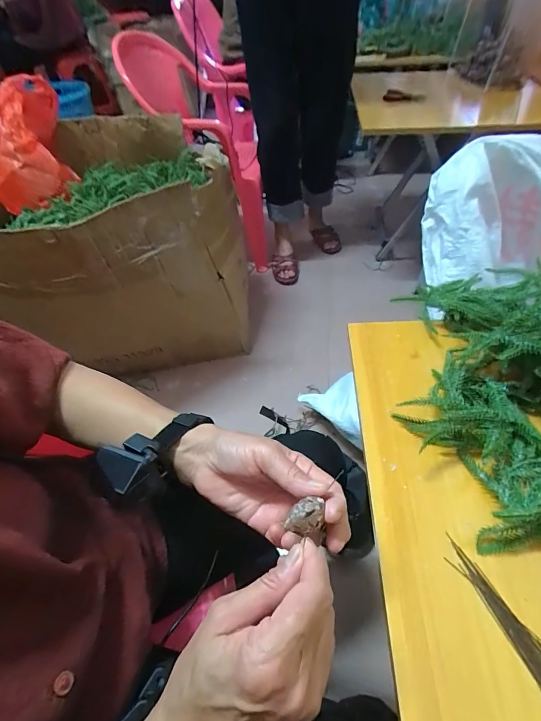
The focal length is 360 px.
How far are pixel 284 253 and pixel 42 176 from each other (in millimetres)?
771

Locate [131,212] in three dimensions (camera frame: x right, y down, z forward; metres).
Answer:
(-0.267, -0.290, 0.796)

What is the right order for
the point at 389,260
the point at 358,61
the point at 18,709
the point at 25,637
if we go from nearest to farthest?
the point at 18,709
the point at 25,637
the point at 389,260
the point at 358,61

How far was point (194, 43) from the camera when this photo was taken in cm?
161.5

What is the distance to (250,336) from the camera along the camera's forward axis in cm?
120.2

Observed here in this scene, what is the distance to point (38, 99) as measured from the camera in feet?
3.79

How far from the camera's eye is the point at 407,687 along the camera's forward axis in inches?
9.09

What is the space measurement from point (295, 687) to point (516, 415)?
11.55 inches

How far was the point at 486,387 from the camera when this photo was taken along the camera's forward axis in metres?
0.36

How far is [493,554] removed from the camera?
269 millimetres

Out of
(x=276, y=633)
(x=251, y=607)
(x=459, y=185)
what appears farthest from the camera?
(x=459, y=185)

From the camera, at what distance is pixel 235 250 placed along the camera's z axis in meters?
1.10

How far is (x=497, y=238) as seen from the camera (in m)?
0.57

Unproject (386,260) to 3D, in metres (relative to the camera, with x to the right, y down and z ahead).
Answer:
(0.489, -0.397, 1.468)

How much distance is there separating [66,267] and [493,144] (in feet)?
2.58

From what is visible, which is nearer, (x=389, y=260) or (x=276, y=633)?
(x=276, y=633)

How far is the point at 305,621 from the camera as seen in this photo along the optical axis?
0.18m

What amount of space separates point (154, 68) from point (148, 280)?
84.9 cm

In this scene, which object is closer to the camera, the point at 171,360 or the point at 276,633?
the point at 276,633

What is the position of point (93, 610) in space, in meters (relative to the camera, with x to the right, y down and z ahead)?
(-0.138, 0.203, 0.290)

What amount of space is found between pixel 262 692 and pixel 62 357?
0.33 metres

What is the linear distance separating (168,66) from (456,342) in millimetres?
1340

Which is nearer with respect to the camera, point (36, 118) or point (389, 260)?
point (36, 118)
